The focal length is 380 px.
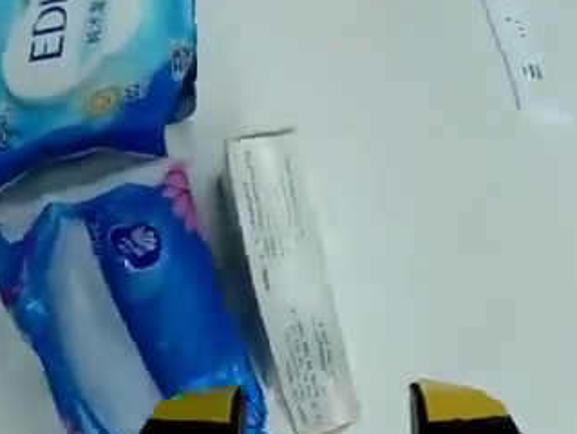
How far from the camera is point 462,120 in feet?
0.76

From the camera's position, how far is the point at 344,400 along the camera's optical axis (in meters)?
0.13

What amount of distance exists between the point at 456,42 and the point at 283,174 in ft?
0.64

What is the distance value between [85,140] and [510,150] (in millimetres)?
266

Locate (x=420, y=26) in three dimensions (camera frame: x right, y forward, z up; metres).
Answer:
(0.089, 0.229, 0.133)

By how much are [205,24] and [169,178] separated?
0.11 meters

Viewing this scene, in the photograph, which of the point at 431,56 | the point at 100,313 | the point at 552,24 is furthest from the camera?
the point at 552,24

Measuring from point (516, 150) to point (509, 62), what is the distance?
76 millimetres

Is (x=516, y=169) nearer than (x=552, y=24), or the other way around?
(x=516, y=169)

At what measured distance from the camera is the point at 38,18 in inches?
5.39

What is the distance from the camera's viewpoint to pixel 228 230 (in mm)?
189

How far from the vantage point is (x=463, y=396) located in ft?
0.29

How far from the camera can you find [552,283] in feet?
0.80

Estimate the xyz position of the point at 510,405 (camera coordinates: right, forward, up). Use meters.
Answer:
(0.164, 0.226, -0.145)

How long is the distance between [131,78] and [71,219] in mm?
66

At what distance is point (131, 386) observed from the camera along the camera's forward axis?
0.12m

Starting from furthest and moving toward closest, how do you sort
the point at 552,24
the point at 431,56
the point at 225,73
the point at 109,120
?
1. the point at 552,24
2. the point at 431,56
3. the point at 225,73
4. the point at 109,120

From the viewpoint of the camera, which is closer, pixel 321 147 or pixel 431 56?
pixel 321 147

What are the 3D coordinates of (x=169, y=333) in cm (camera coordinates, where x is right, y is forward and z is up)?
(-4.2, 12.2, -4.0)

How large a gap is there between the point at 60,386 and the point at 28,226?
64mm

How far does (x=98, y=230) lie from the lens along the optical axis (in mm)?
123

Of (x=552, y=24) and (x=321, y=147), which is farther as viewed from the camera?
(x=552, y=24)

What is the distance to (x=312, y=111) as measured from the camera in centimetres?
20.4
